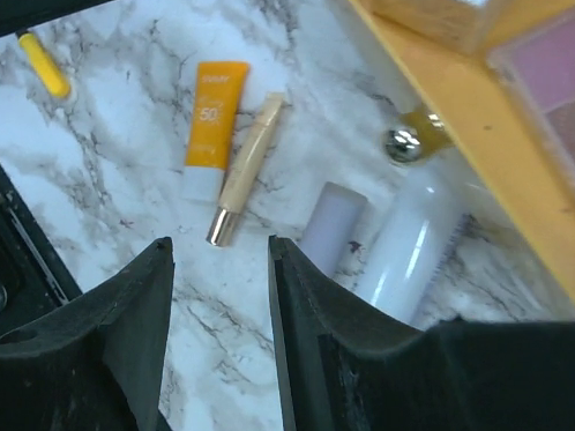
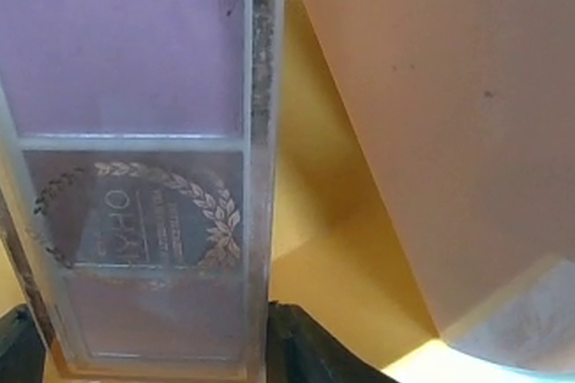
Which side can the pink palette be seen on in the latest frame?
left
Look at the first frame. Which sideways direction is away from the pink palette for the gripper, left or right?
left
